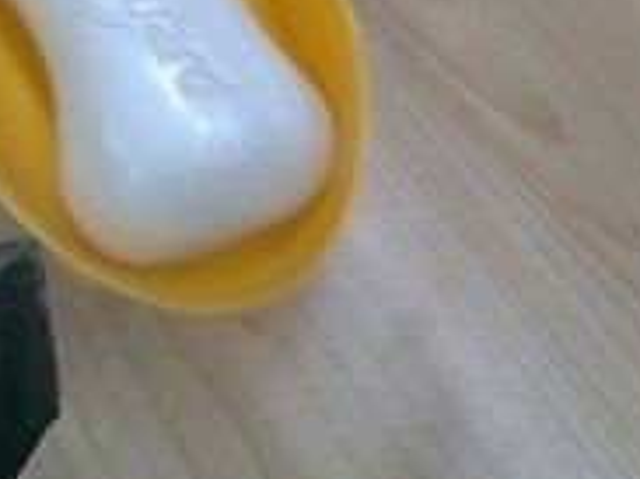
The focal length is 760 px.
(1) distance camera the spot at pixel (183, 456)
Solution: 6.7 in
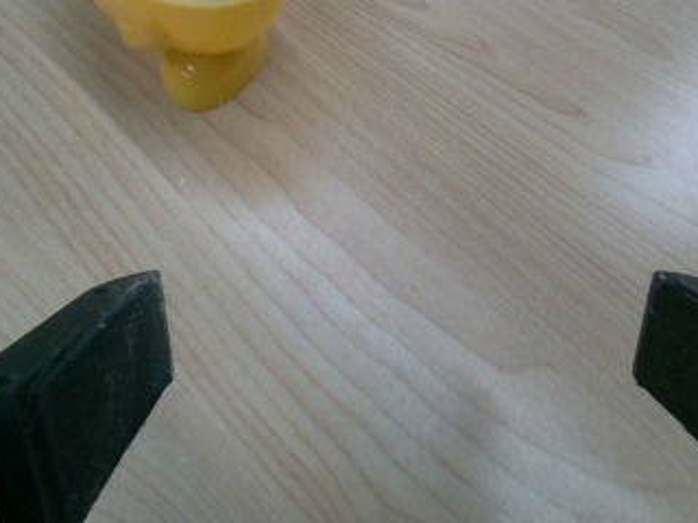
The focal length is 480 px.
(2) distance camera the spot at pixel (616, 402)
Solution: 5.7 in
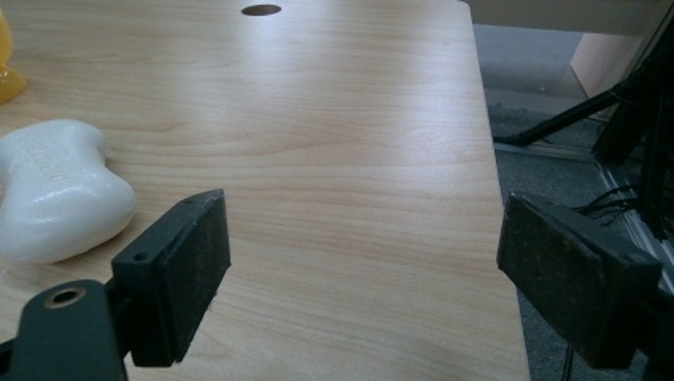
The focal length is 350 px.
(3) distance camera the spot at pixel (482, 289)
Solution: 5.3 in
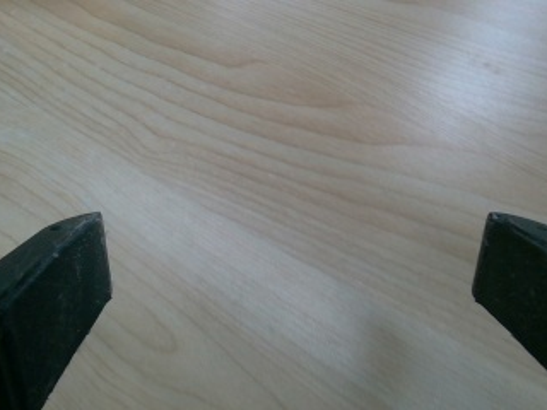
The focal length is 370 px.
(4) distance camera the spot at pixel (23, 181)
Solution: 5.7 in
